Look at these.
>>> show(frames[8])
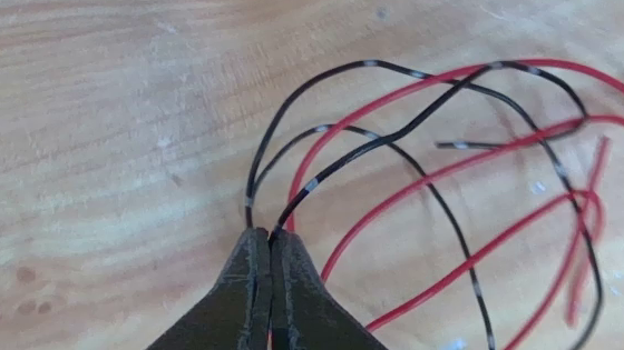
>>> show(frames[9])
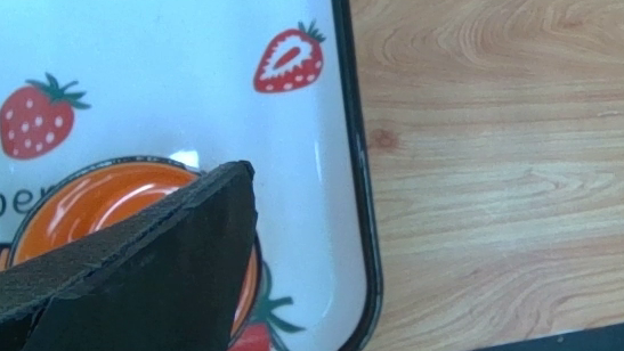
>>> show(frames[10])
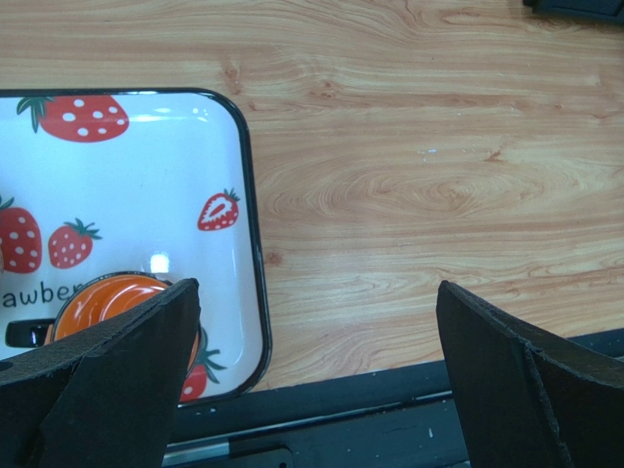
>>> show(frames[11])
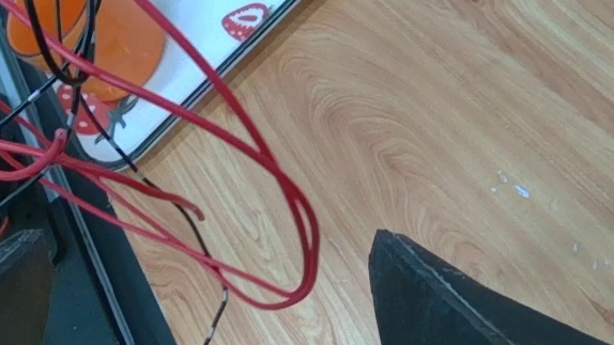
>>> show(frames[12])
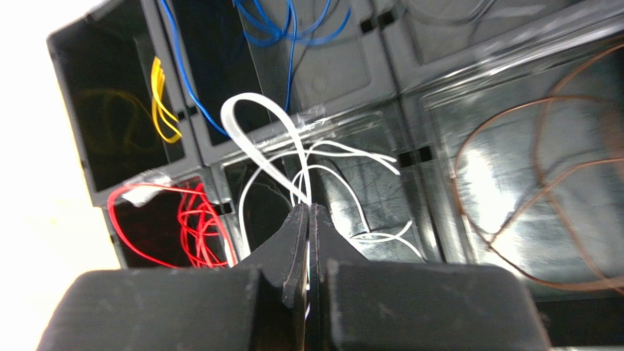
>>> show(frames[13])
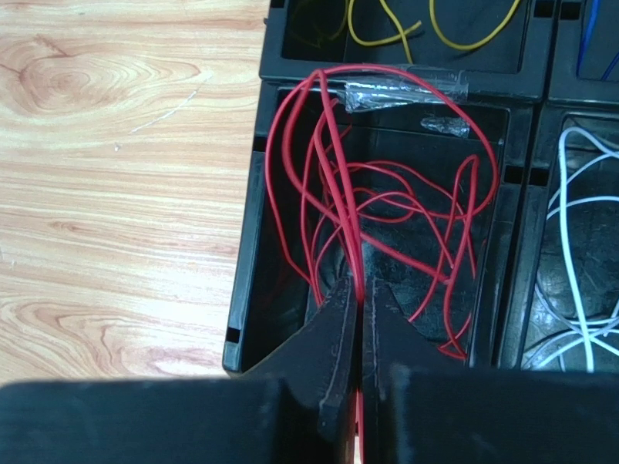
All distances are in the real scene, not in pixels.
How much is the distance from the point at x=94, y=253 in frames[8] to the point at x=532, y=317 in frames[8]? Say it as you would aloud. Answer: thirteen centimetres
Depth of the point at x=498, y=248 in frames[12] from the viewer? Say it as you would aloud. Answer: twenty-one centimetres
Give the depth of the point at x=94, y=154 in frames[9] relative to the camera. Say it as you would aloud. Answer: thirty-eight centimetres
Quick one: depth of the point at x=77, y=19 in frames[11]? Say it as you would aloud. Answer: forty-six centimetres
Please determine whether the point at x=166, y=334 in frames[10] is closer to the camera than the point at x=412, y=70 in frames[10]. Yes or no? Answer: yes
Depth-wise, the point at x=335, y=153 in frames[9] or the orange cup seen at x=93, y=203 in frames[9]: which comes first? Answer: the orange cup seen at x=93, y=203 in frames[9]
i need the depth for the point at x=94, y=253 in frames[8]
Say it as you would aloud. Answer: twenty centimetres
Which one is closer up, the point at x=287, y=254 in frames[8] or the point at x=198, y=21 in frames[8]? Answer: the point at x=287, y=254 in frames[8]
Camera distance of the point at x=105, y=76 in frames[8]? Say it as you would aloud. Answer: nineteen centimetres
